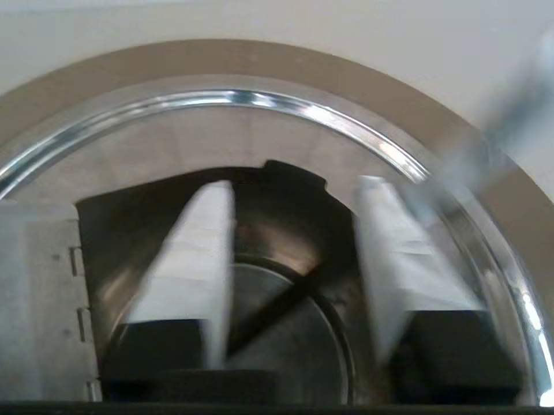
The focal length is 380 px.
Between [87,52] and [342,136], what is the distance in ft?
0.525

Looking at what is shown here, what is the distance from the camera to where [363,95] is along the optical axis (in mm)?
213

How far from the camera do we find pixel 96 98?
19.2 cm

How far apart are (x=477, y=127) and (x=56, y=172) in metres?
0.227

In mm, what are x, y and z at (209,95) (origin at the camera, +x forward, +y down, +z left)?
(206, -62, 38)

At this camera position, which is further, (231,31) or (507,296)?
(231,31)

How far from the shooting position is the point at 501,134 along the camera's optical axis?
0.215 m

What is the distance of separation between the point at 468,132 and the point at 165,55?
17.4cm

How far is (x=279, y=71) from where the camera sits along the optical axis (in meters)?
0.214

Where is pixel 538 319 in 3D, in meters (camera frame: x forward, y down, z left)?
(0.158, 0.046, -0.108)

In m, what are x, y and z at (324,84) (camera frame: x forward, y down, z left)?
(0.213, -0.070, -0.026)

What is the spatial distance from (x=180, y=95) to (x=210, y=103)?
0.058 feet

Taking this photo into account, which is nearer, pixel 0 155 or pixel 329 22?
pixel 0 155

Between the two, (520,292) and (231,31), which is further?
(231,31)

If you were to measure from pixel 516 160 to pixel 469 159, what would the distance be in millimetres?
29

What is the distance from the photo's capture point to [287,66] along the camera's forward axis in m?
0.216

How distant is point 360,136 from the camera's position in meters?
0.208

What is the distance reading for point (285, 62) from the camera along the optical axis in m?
0.217

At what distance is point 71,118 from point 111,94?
2.5cm

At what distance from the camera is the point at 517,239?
7.15 inches

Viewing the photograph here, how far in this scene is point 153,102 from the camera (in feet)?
0.635
